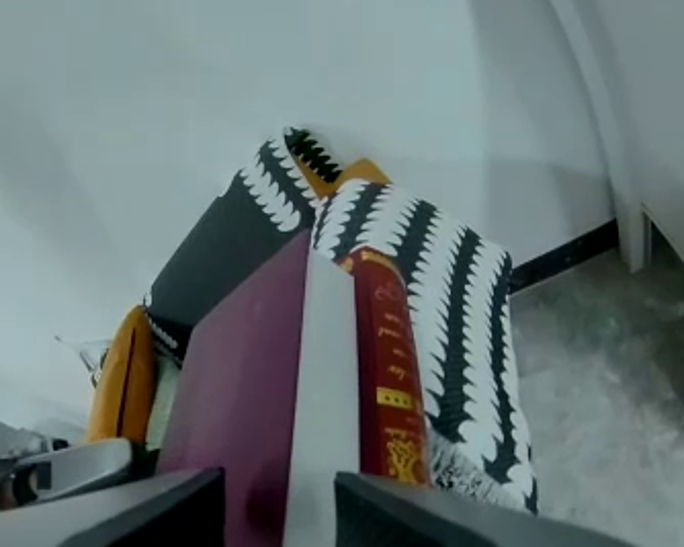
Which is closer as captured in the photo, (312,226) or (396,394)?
(396,394)

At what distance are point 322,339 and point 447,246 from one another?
263 mm

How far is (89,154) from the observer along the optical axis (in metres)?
0.44

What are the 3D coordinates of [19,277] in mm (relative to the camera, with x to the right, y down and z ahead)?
(-981, -36, 649)

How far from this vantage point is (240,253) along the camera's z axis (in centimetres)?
52.5

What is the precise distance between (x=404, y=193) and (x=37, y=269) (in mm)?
961

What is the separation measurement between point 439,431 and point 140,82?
56.9 cm

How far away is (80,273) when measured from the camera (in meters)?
0.66

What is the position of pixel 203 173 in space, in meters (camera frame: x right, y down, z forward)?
(-0.232, -0.182, 0.500)

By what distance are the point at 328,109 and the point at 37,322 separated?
1.25 m

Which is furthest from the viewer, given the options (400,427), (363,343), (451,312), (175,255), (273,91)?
(175,255)

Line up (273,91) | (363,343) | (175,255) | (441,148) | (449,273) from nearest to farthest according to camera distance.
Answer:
(363,343)
(449,273)
(273,91)
(441,148)
(175,255)

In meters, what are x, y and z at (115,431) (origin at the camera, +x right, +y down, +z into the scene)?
(-0.424, 0.290, 0.434)

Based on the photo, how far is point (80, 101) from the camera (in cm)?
37.4

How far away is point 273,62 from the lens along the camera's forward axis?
0.39 metres

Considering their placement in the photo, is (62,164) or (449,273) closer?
(449,273)

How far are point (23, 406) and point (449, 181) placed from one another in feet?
10.66

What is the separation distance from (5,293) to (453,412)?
1.33 meters

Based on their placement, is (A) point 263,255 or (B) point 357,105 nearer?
(B) point 357,105

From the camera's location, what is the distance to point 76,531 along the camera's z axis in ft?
0.11

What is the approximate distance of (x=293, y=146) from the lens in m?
0.45

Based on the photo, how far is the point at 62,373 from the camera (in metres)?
1.13

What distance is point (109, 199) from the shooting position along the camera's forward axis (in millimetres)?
514
